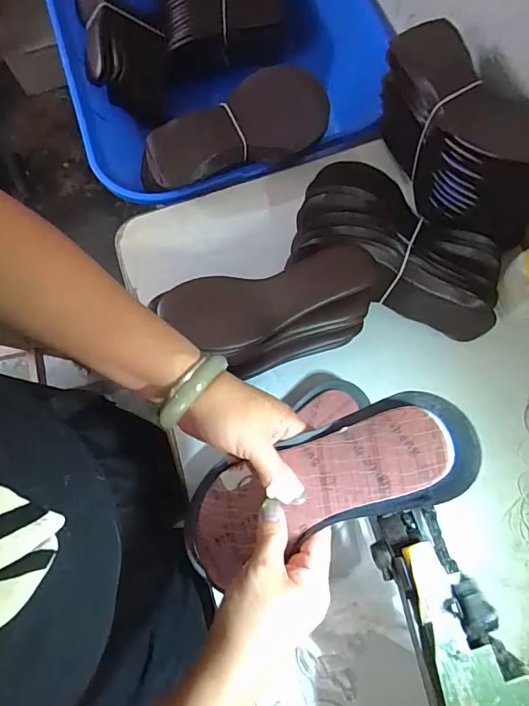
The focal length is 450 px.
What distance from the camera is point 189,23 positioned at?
830mm

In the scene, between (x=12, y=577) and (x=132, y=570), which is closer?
(x=12, y=577)

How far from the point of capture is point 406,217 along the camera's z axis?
1.792ft

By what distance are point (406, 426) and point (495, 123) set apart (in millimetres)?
380

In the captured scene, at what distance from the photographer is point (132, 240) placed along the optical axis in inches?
25.49

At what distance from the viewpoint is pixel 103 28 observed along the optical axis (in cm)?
83.8

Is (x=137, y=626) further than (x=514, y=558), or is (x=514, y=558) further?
(x=514, y=558)

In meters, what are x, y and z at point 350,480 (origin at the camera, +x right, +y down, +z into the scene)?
(0.063, 0.094, 0.333)

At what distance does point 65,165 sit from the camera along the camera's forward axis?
1.655m

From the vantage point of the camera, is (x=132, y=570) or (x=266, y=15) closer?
(x=132, y=570)

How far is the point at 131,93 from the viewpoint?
0.821m

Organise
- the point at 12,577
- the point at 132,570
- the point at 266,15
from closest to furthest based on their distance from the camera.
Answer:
the point at 12,577 < the point at 132,570 < the point at 266,15

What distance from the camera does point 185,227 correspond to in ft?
2.143

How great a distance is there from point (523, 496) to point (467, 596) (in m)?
0.252

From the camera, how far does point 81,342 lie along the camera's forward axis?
0.338m

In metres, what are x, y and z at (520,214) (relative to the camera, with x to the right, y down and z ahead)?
(0.307, -0.166, 0.544)

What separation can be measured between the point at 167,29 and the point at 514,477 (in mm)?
956

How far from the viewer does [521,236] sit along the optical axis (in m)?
0.569

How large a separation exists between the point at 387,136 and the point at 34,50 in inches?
63.37

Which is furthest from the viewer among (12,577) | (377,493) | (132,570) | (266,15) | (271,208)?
(266,15)

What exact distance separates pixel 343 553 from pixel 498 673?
202mm

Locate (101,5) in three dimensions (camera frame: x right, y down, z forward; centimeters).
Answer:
(-28.8, -61.4, 80.1)

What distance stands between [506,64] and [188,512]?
0.655 meters
